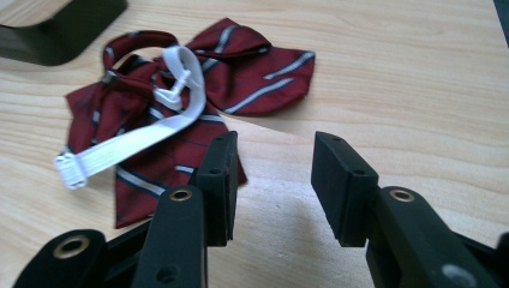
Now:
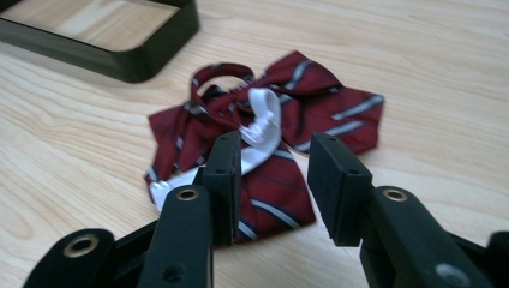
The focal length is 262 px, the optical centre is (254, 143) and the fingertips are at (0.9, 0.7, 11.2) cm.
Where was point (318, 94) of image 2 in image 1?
[247, 55]
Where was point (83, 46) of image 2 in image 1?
out of view
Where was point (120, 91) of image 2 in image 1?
[36, 75]
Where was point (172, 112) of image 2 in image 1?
[91, 88]
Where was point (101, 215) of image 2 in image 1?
[8, 205]
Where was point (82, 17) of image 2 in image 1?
out of view
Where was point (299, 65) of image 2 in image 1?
[227, 29]
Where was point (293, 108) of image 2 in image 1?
[221, 71]
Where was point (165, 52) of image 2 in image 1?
[87, 30]
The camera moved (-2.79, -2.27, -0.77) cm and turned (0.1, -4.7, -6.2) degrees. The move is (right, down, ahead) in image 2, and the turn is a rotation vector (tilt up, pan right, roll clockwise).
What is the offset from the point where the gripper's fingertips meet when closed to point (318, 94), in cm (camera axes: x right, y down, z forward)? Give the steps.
Same point in image 1: (247, 55)
Lens distortion: small
With the camera's turn undone = (247, 55) rotated by (-0.1, 4.7, 6.2) degrees = (278, 56)
Disparity in x = 278 - 318 = -40 px
Pixels from centre = 278 - 254 = 24 px
Depth = (focal length × move right - pixels from centre × move ahead) / disparity = (262 × (-2.79) - 24 × (-0.77)) / (-40) = (-730.98 - (-18.48)) / (-40) = -712.5 / (-40) = 17.8 cm
Right of the camera = (x - centre x) × depth / focal length = (318 - 254) × 17.8 / 262 = 4.3 cm
Down from the camera = (y - centre y) × depth / focal length = (94 - 143) × 17.8 / 262 = -3.3 cm
Offset = (right, down, depth) - fingertips = (4.3, -3.3, 17.8) - (0.9, 0.7, 11.2) = (3.4, -4.0, 6.6) cm
Between the fingers? no
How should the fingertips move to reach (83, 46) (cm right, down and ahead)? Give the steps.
Same point in image 1: out of view, so can't triangulate
Depth by eye ≈ 19.0 cm
Right of the camera ≈ -12.5 cm
Down from the camera ≈ -7.2 cm
Offset = (right, down, depth) - fingertips = (-12.5, -7.2, 19.0) - (0.9, 0.7, 11.2) = (-13.4, -7.9, 7.8) cm
Between the fingers? no
